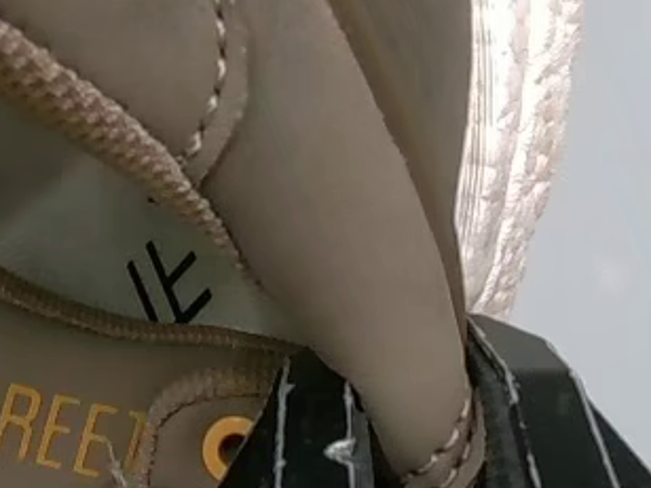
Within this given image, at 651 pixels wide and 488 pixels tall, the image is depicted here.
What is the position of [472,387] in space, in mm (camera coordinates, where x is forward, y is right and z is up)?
(78, 14, -14)

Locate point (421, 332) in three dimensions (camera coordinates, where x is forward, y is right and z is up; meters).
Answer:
(0.074, 0.009, -0.008)

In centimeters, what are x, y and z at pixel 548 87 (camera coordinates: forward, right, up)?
(11.9, 3.2, 2.2)

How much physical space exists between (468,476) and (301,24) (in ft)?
0.14

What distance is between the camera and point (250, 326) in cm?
9.5

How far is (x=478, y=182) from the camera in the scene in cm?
10.7

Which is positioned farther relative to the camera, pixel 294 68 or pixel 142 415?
pixel 142 415

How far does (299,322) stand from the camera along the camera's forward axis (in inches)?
2.94

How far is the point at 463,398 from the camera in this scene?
0.252ft

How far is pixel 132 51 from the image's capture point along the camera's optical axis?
62 mm

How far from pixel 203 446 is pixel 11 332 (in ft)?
0.09

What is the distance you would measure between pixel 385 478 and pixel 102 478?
34mm

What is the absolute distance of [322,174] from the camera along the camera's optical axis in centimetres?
6.7

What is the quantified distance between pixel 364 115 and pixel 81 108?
0.90 inches

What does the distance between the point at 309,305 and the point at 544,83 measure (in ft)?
0.21

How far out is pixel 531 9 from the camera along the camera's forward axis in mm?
113

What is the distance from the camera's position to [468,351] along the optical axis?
0.08 metres

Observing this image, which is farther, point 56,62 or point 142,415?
point 142,415

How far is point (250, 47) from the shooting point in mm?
63
